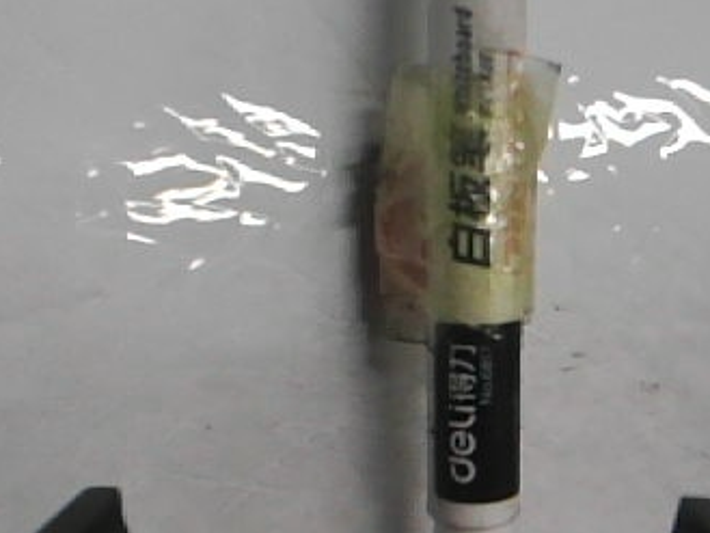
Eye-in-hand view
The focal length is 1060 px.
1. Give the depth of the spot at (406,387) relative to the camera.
7.6 in.
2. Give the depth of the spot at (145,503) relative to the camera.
6.9 in.
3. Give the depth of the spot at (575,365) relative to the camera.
8.1 in.
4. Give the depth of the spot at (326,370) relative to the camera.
7.3 in.
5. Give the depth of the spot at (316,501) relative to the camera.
7.4 in.
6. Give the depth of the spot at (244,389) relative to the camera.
7.1 in.
